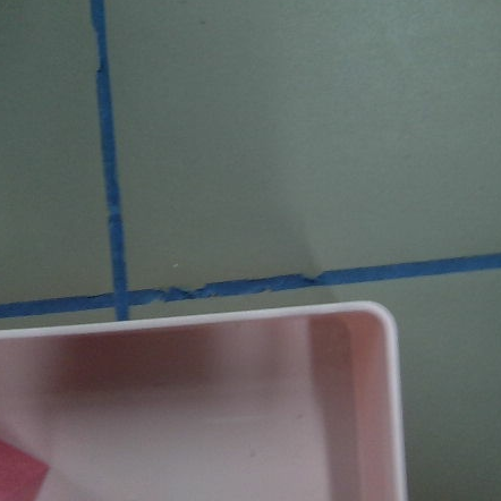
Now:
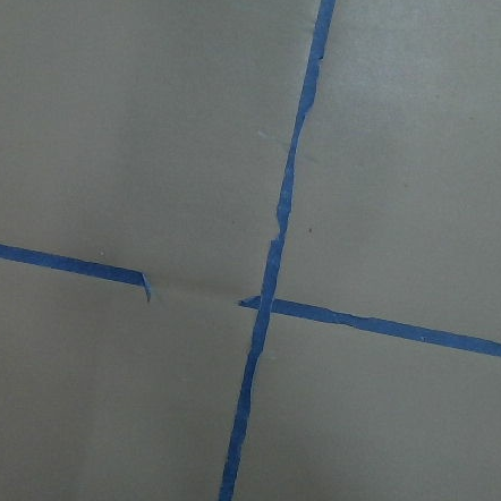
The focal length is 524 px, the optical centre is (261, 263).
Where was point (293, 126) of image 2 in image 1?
out of view
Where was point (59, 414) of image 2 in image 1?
out of view
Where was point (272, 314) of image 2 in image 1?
out of view
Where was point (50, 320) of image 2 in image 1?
[496, 325]
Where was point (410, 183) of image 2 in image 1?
out of view
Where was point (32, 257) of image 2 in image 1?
[454, 265]
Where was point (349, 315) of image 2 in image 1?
out of view
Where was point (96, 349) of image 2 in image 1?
out of view
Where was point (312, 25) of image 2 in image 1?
out of view
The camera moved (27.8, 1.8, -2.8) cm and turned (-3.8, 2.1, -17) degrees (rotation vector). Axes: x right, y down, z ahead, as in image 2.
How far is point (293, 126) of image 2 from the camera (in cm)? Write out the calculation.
Match in image 1: out of view, so can't triangulate
Estimated depth ≈ 37.2 cm
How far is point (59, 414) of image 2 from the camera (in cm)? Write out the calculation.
Match in image 1: out of view, so can't triangulate
Estimated depth ≈ 37.7 cm
